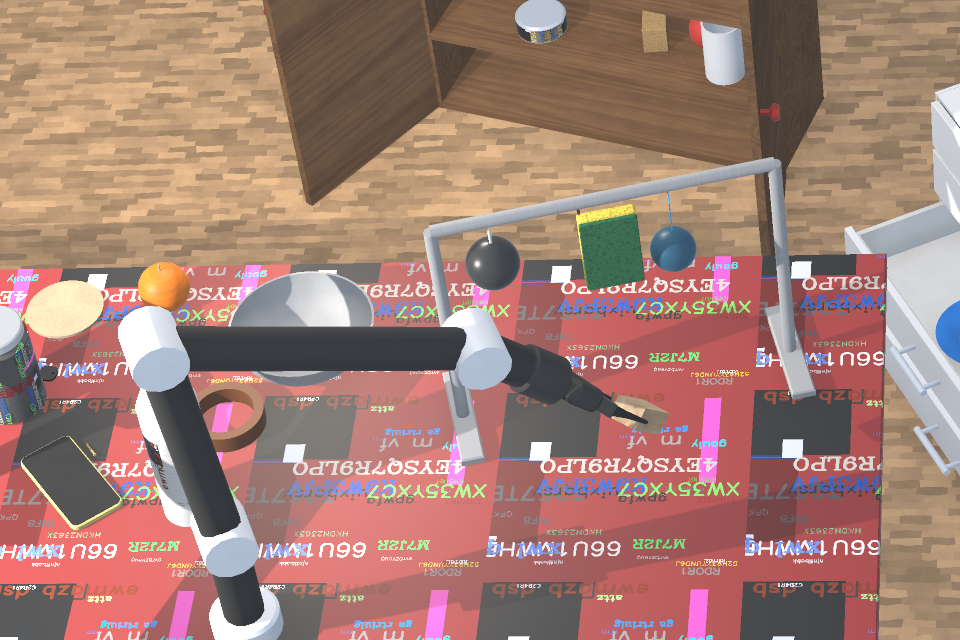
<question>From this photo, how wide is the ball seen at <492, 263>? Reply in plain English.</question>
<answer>Probably around 0.2ft.</answer>
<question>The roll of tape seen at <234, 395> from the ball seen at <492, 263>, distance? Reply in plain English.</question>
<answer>I get 1.5ft.</answer>
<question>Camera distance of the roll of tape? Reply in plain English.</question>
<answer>Around 14.5ft.</answer>
